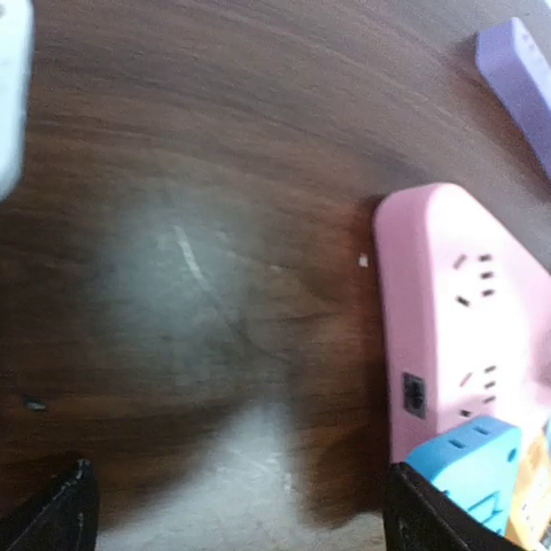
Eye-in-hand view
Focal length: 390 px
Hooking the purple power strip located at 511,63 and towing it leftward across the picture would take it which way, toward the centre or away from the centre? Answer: toward the centre
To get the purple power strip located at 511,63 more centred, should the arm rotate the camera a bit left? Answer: no
